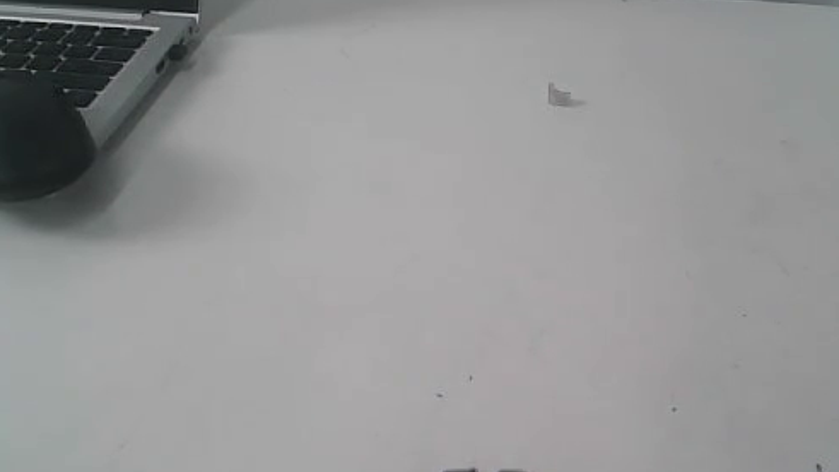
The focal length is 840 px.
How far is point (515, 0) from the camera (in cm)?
64.6
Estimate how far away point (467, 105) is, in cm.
50.5
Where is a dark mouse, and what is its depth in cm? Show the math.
Pixel: (5, 130)
Endpoints: (9, 79), (16, 199)
Span in pixels = √((16 − 9)² + (199 − 79)²) = 120 px
Actual span ≈ 5.4 cm
Distance from the camera = focal length × actual span ÷ span in pixels = 840 × 5.4 ÷ 120 = 37.8 cm
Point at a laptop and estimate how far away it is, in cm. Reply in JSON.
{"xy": [48, 38], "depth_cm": 49.3}
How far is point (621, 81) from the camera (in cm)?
54.1
